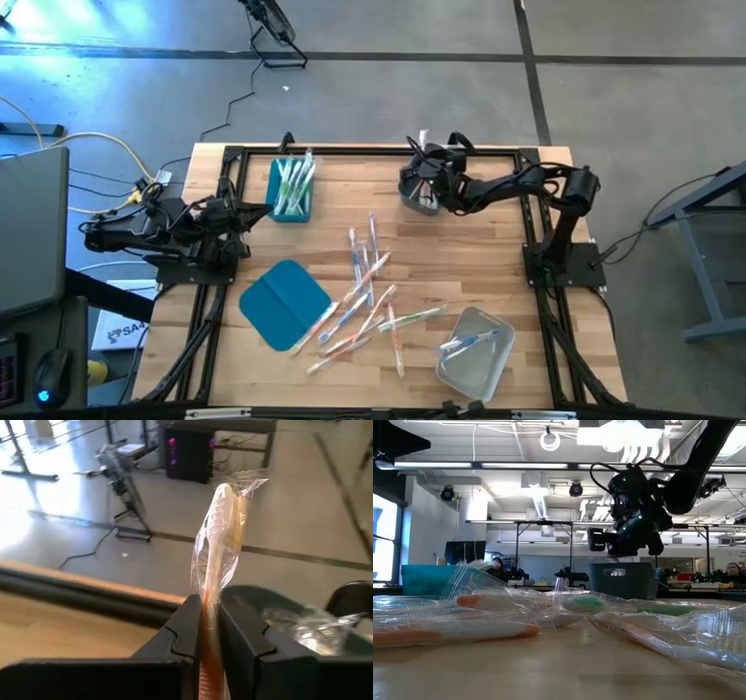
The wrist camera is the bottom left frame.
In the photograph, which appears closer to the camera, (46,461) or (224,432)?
(224,432)

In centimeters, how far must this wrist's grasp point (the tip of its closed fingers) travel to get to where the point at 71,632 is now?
17.4

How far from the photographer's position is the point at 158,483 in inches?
101.28

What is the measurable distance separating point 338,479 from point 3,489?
137.61 inches

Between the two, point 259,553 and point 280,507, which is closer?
point 259,553

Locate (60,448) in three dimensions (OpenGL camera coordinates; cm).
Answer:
(-172.4, 152.3, -342.3)

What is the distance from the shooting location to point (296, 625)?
135 mm

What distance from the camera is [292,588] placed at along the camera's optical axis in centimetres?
146.3

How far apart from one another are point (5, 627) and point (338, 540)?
2.091m

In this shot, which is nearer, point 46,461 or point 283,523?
point 283,523

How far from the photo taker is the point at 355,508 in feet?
7.343

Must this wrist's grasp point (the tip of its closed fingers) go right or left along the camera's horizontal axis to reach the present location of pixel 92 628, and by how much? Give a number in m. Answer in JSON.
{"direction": "left", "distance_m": 0.097}

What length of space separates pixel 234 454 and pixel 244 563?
198.8cm

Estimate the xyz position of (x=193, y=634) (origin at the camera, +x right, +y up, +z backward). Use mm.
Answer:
(2, -20, -69)

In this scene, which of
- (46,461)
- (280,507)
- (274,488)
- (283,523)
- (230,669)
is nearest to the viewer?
(230,669)

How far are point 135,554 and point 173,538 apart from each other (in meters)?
0.312

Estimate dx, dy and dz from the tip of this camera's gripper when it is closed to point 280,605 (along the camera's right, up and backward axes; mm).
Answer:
(46, -9, -42)

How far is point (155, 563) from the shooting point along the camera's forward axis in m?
1.604

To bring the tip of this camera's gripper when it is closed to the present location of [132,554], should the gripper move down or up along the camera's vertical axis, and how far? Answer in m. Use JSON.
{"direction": "up", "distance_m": 0.057}

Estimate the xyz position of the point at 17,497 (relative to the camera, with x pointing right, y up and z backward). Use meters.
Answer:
(-1.569, 0.581, -2.327)

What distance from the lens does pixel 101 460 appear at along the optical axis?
1.657 metres

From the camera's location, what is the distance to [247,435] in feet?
9.541

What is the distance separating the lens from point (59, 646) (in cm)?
21.8

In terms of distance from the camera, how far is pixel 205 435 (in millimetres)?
2374

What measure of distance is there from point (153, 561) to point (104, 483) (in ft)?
4.517

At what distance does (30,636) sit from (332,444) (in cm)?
462.5

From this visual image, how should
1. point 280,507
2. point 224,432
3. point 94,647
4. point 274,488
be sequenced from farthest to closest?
1. point 224,432
2. point 274,488
3. point 280,507
4. point 94,647
